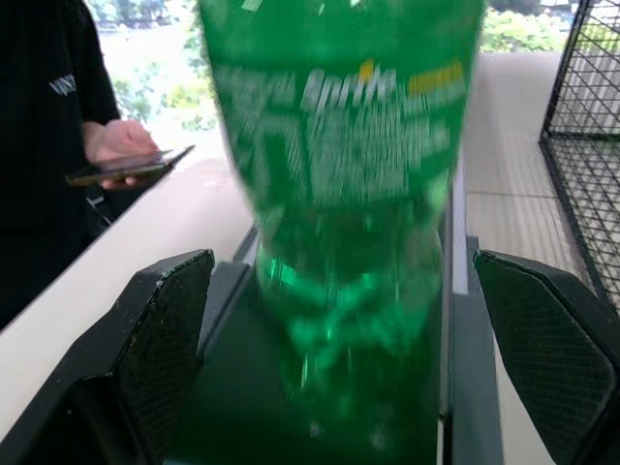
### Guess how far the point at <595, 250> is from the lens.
Somewhere near 0.253 m.

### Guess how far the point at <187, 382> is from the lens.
Somewhere near 0.079 m.

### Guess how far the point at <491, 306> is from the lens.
Somewhere near 0.093 m.

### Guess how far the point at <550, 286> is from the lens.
Somewhere near 0.071 m.

